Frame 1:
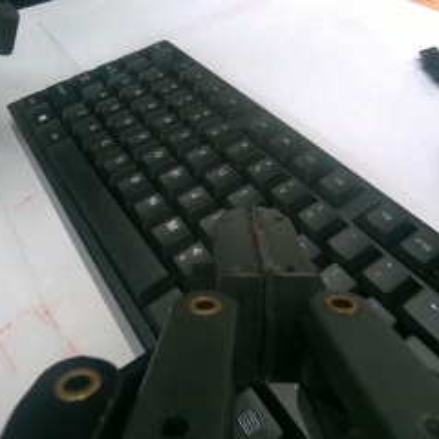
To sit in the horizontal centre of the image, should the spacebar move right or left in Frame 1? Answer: right
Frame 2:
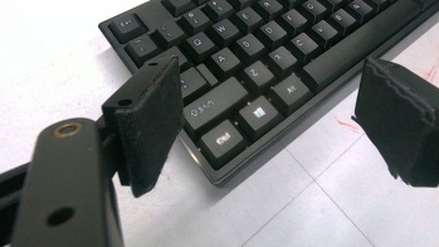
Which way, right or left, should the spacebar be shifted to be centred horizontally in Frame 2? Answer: left
